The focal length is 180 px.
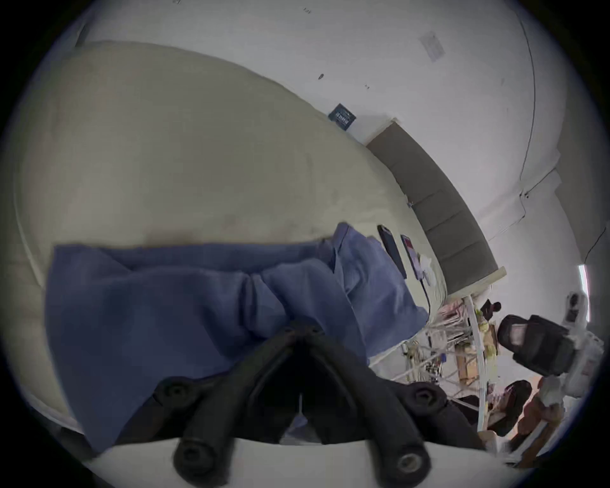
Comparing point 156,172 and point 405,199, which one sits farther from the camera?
point 405,199

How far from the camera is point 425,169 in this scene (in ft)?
2.624

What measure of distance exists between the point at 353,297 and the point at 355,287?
1.0 cm

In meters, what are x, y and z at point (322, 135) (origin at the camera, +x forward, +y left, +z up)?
(0.524, -0.057, 0.363)

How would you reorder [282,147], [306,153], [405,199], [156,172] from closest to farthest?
[156,172], [282,147], [306,153], [405,199]

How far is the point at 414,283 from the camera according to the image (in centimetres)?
46.4

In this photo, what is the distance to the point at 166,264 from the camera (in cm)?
9.9

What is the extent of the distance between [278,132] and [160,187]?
0.286 metres

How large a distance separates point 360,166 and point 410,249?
0.353 metres

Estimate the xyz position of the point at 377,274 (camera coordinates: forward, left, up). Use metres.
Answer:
(0.180, -0.076, -0.032)

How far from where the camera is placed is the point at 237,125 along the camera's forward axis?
24.7 cm

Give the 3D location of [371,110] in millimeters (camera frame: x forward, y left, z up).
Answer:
(965, -454, 931)

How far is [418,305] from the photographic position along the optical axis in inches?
16.58

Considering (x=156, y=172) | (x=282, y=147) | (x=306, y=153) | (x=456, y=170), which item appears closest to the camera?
(x=156, y=172)

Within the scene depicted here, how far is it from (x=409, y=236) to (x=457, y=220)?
0.350 meters

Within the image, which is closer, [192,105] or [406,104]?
[192,105]

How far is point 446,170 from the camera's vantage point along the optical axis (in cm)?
154.7

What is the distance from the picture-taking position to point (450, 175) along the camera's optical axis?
1.568m

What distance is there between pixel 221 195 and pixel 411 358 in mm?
1772

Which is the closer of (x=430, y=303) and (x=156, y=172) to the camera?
(x=156, y=172)

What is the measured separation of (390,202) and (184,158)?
2.190ft

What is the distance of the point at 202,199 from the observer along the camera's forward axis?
152 mm

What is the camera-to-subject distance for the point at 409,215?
73.3cm
